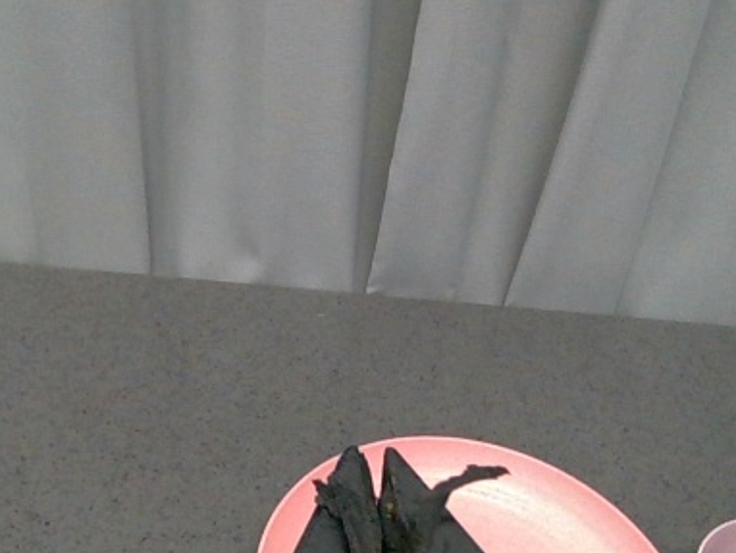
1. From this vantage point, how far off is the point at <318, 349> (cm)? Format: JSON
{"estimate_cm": 63.0}
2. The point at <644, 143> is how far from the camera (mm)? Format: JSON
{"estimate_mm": 641}
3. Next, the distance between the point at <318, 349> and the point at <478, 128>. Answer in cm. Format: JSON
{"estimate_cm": 22.0}
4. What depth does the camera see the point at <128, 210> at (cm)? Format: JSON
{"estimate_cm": 67.7}
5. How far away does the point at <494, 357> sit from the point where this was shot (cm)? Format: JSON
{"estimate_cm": 64.8}
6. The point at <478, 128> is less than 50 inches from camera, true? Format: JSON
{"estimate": true}
